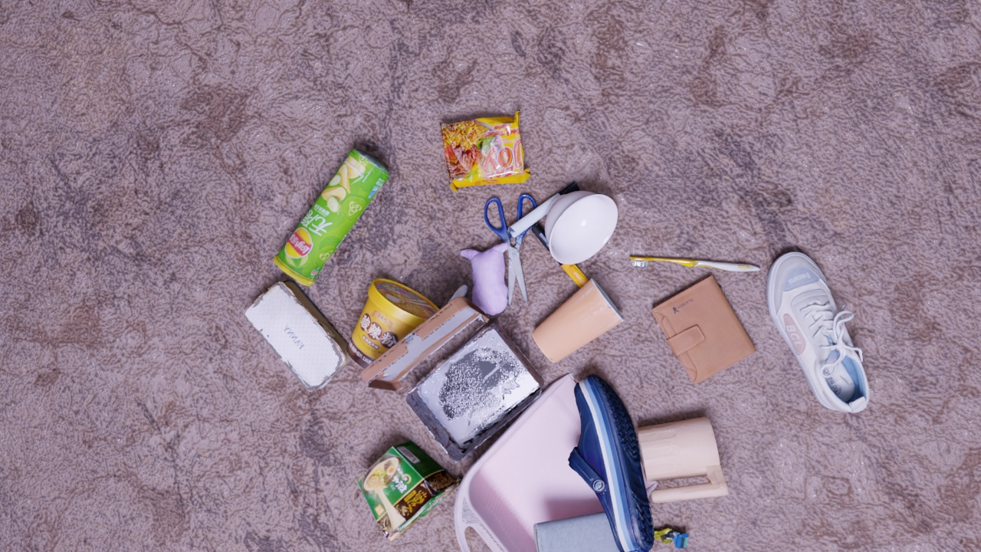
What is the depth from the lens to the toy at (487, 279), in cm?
107.1
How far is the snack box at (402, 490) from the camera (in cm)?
106.0
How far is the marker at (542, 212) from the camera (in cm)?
105.8
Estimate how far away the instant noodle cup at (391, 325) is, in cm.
105.4
